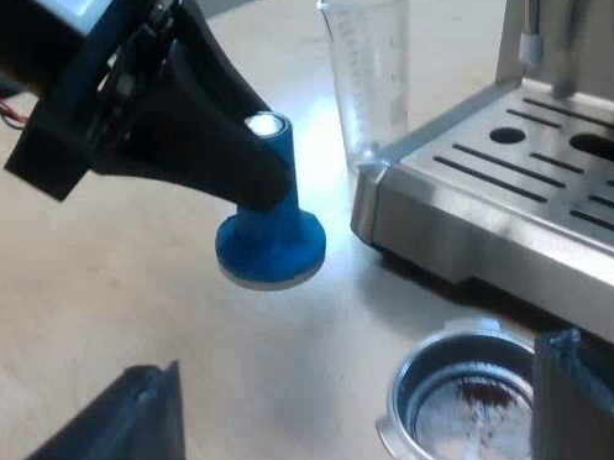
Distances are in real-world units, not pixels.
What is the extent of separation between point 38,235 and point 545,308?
1.009ft

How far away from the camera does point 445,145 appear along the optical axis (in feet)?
1.28

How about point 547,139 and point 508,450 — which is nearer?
point 508,450

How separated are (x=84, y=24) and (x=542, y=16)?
259mm

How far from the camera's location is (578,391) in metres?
0.10

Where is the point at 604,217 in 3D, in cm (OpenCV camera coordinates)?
(13.0, -0.6, 32.7)

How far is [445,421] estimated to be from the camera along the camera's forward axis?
0.26 metres

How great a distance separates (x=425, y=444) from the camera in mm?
253

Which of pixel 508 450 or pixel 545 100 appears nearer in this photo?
pixel 508 450

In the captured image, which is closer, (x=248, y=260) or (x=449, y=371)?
(x=449, y=371)

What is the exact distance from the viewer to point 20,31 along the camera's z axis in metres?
0.26

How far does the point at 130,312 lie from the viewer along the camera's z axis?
0.40 metres

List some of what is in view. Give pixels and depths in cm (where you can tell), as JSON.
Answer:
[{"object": "holder", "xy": [468, 419], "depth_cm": 26.1}, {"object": "wood table", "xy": [85, 282], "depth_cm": 42.9}, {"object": "glass", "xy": [366, 52]}]

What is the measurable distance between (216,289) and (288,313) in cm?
4.7

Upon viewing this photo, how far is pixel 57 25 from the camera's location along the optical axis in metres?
0.26

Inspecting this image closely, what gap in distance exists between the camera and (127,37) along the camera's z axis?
29.9 centimetres

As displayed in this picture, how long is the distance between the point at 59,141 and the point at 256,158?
0.08 meters

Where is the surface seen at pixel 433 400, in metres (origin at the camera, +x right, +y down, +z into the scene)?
(0.044, 0.060, 0.264)
